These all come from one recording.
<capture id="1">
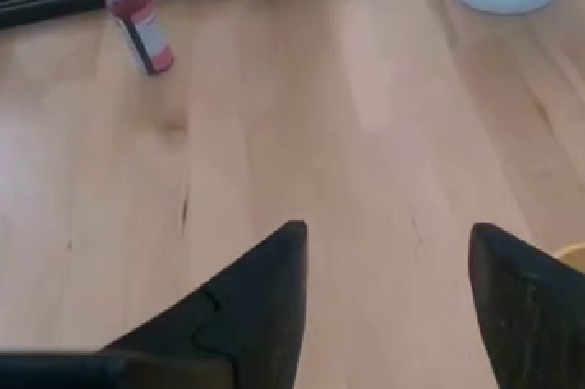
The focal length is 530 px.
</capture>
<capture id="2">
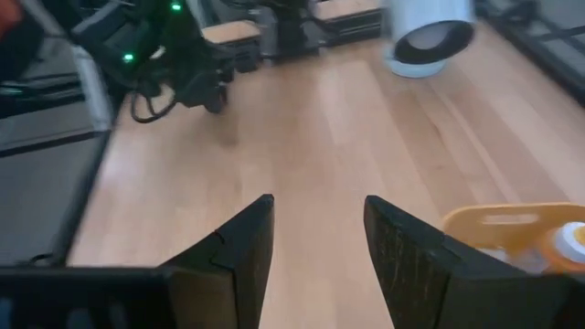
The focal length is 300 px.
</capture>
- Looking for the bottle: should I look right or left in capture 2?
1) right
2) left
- 1
